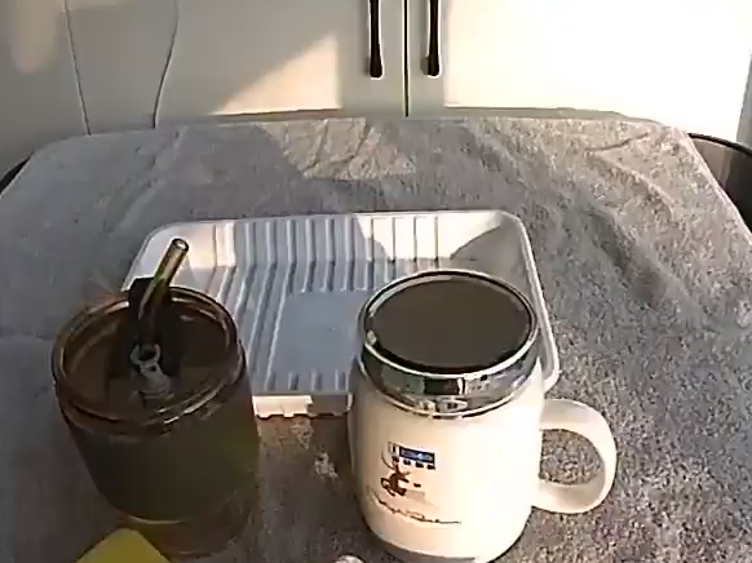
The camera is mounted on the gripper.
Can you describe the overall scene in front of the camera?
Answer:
A table covered with a grey cloth holds a dark translucent cup with a straw on the left, a white mug with a shiny rim on the right, and a ribbed white tray behind them. Pale cabinet doors with dark handles stand in the background, partly lit by sunlight.
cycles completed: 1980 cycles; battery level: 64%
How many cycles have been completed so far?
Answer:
1980 cycles
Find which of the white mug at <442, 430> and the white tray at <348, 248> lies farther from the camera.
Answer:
The white tray.
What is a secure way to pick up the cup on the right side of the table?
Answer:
Grip it by its side handle
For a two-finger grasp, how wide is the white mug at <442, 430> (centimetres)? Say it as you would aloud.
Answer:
Nine centimetres.
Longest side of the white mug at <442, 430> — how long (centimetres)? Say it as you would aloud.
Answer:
Thirteen centimetres.
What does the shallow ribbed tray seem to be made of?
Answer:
Plastic or foam
